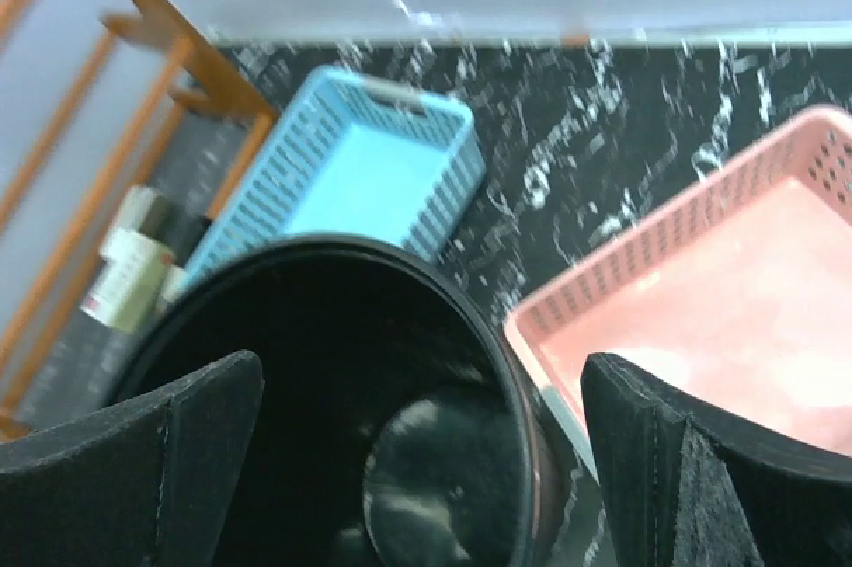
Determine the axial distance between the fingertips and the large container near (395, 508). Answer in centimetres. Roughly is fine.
9 cm

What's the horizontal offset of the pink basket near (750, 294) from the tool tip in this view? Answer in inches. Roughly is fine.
Right by 10 in

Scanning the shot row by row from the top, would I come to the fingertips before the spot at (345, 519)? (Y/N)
Y

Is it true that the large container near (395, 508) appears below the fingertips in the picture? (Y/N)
Y

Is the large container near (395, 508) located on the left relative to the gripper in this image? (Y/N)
Y

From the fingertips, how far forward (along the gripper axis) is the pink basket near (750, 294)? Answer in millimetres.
205 mm

